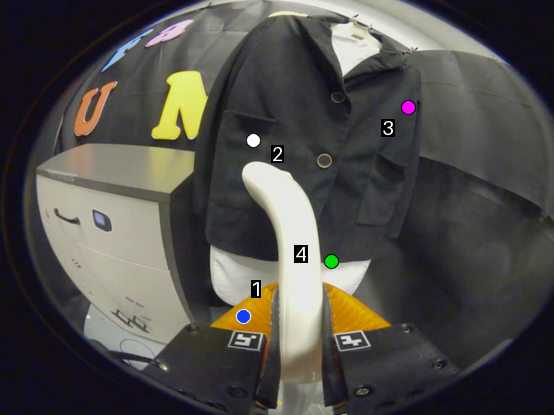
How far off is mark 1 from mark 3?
445 mm.

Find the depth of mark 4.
318 mm.

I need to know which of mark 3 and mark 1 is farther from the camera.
Mark 3.

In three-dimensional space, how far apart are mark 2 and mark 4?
269 mm.

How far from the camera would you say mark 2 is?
240 mm.

